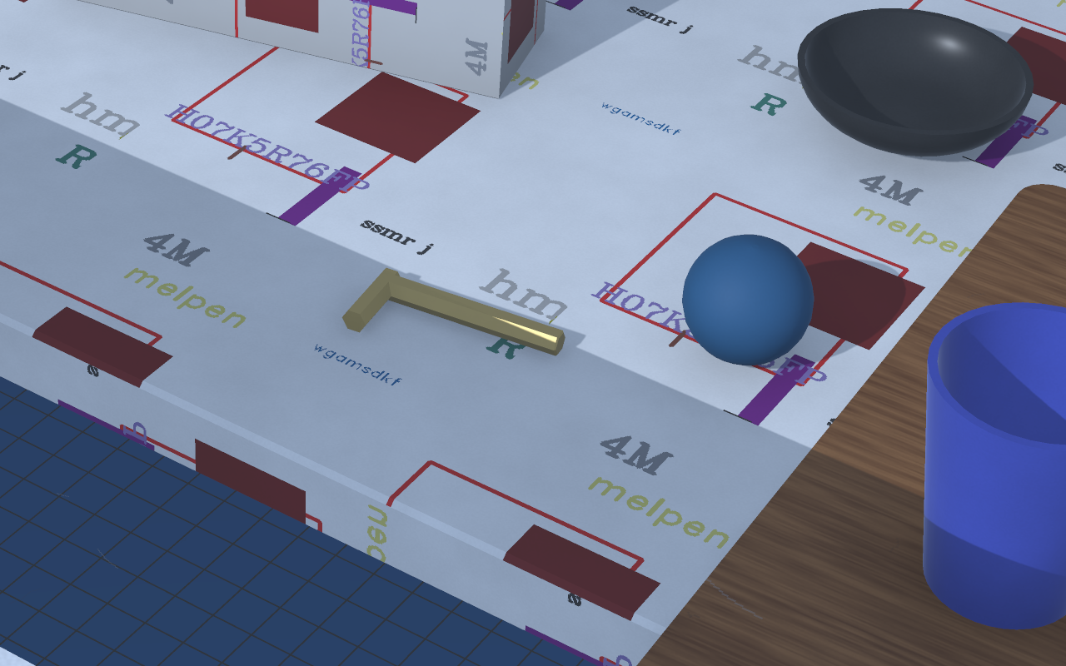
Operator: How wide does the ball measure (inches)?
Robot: ~1.8 in
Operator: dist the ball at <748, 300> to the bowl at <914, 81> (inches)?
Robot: ~8.6 in
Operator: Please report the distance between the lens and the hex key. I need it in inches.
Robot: ~37.0 in
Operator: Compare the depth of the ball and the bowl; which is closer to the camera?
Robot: the ball
